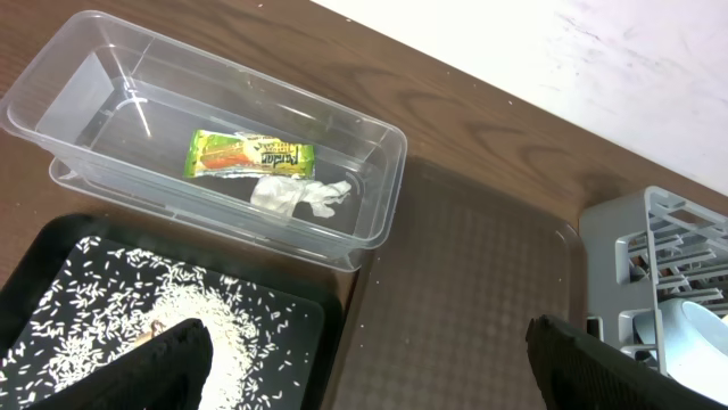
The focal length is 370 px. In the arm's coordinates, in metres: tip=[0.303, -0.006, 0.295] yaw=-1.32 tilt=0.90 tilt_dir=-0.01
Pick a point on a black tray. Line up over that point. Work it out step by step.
Black tray: pixel (46, 262)
Spot straight below the gripper: (268, 353)
Error right in the image ≈ -0.203 m
Error up in the image ≈ 0.073 m
Image right, in the arm's axes = (cos(yaw), sin(yaw)) = (cos(-1.32), sin(-1.32)) = (0.248, -0.969)
Image up, in the arm's axes = (-sin(yaw), cos(yaw)) = (0.969, 0.248)
Move = error right × image right + error up × image up = -0.203 × (0.248, -0.969) + 0.073 × (0.969, 0.248) = (0.020, 0.215) m
Goal = tip + move = (0.303, -0.006) + (0.020, 0.215) = (0.323, 0.209) m
Distance to move = √(0.020² + 0.215²) = 0.216 m
Lined up to begin with (within 0.02 m)? 0.216 ≥ 0.02, so no
